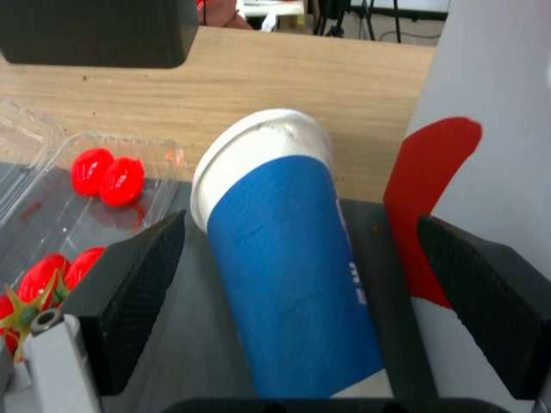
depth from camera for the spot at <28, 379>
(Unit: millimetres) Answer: Close to 63 millimetres.
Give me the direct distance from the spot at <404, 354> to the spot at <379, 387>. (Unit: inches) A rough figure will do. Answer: Straight line: 3 inches.
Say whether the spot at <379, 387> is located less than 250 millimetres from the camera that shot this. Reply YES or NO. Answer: YES
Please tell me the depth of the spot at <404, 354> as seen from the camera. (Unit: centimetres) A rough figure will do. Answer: The camera is 17 centimetres from the spot at <404, 354>.
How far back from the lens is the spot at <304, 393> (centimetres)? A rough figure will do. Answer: Estimated at 11 centimetres.
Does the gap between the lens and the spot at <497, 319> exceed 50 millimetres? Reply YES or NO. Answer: YES
